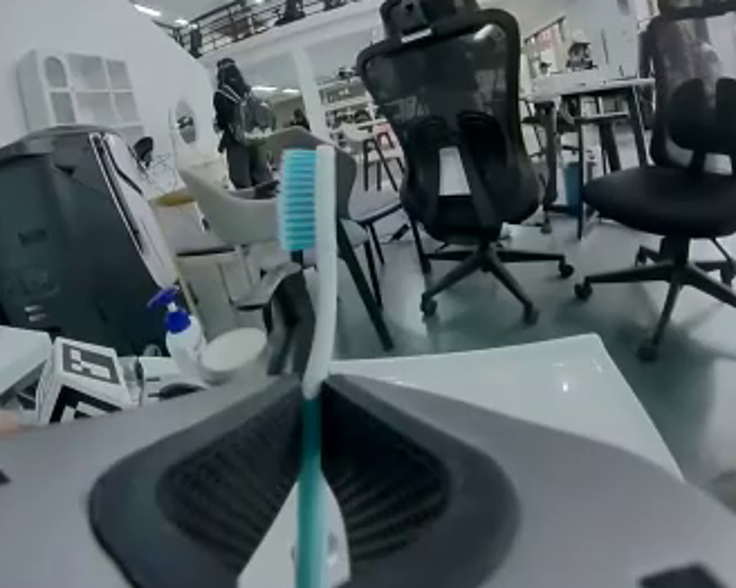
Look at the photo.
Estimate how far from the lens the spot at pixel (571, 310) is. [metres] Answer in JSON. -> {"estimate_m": 1.20}
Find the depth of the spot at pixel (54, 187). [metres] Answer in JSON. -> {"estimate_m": 0.82}
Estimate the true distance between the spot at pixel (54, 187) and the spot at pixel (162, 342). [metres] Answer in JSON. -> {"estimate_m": 0.76}
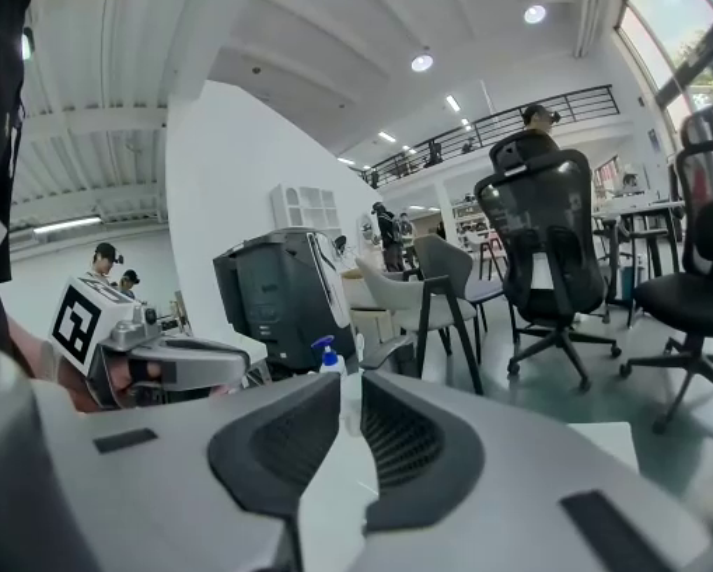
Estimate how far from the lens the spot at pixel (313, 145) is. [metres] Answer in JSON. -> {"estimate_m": 3.32}
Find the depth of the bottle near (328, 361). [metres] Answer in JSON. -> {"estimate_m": 0.40}
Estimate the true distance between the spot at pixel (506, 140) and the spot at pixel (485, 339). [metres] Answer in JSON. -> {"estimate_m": 1.29}
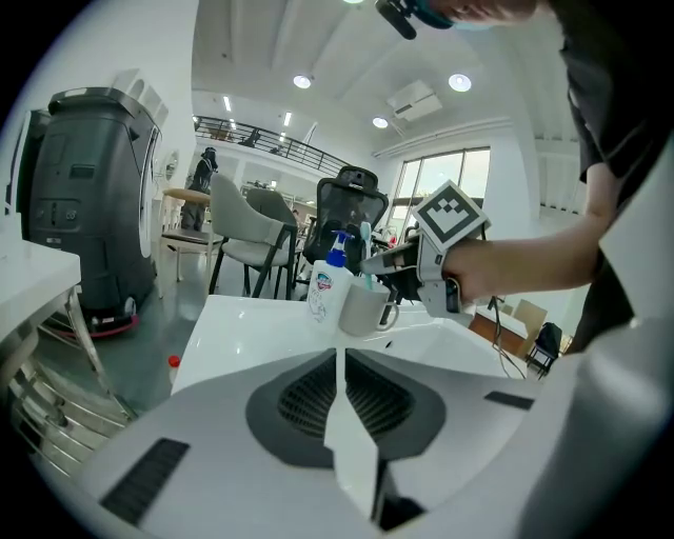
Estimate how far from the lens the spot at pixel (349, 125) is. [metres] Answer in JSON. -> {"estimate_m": 4.79}
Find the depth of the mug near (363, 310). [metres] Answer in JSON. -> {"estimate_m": 0.26}
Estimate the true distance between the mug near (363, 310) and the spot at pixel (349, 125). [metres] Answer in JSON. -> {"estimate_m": 7.15}
